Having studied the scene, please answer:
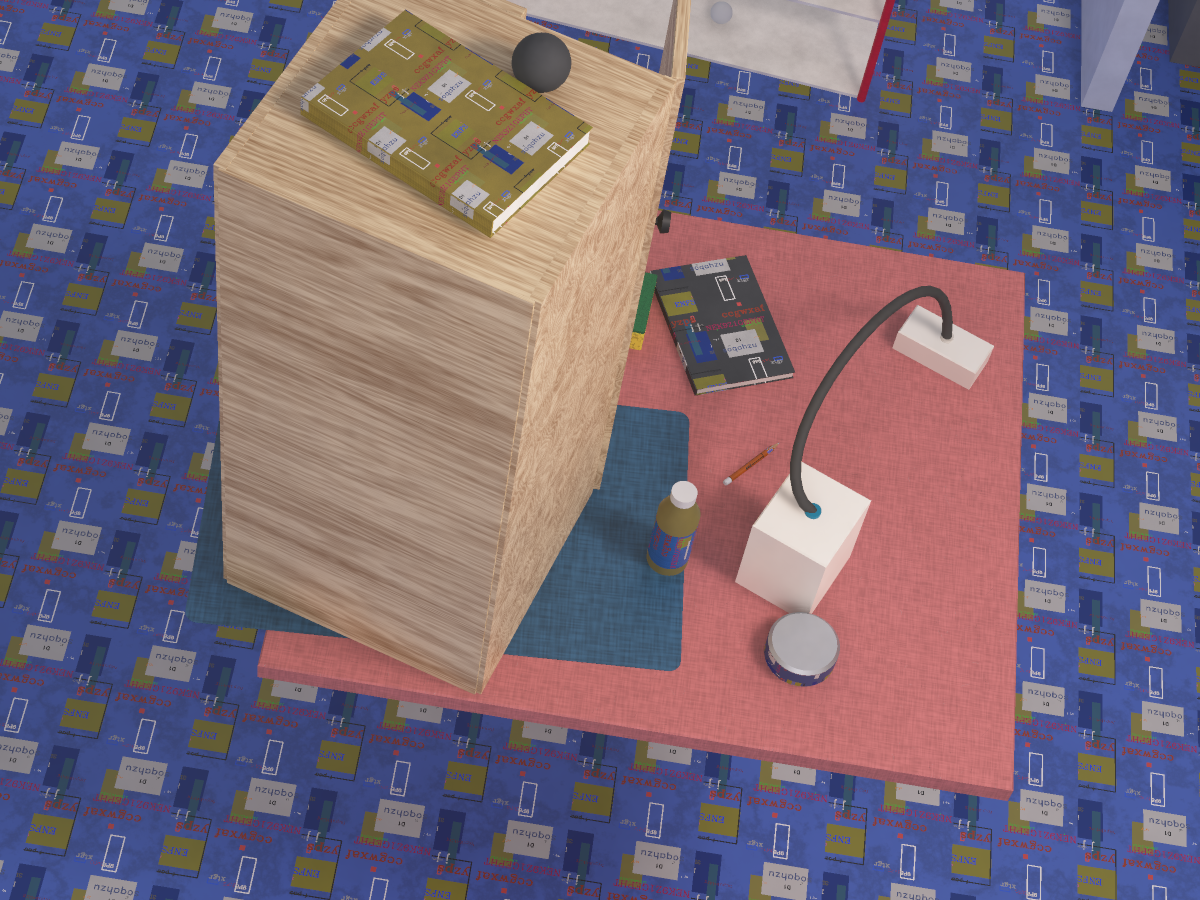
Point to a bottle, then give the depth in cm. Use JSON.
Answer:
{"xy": [674, 530], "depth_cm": 275.2}

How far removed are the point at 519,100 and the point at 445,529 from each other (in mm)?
483

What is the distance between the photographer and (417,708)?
3647 mm

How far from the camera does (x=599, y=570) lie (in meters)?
2.83

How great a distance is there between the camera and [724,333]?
3.04m

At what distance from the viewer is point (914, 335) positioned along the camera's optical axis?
9.966ft

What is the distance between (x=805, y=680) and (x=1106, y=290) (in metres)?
1.78

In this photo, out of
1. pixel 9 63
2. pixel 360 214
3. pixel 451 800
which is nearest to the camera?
pixel 360 214

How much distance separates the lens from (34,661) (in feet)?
11.87

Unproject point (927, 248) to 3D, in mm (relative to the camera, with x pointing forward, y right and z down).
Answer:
(4303, 593, -365)

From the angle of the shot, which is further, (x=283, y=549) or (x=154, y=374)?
(x=154, y=374)

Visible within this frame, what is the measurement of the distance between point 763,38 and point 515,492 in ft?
7.71

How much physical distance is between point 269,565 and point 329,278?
55.8 centimetres

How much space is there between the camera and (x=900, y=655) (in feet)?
9.21

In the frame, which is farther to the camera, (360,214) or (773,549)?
(773,549)

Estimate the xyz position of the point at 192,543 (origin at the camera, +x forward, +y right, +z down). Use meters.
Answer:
(3.769, -0.646, 0.148)

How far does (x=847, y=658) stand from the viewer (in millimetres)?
2795

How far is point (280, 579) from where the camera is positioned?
269.7 cm

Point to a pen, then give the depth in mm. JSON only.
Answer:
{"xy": [750, 464], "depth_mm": 2930}
